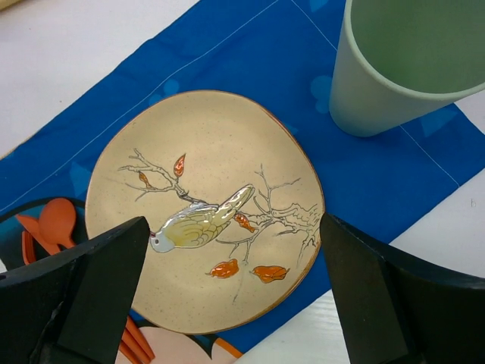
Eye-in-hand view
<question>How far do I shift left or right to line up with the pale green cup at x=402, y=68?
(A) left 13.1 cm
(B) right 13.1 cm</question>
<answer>(B) right 13.1 cm</answer>
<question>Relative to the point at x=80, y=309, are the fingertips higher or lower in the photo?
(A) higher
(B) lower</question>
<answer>(A) higher</answer>
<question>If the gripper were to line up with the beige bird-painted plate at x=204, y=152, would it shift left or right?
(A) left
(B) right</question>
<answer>(A) left</answer>
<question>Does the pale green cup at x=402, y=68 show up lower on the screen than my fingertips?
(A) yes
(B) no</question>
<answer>(B) no</answer>
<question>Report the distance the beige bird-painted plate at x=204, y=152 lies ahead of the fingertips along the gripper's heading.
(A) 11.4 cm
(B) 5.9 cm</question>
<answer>(A) 11.4 cm</answer>
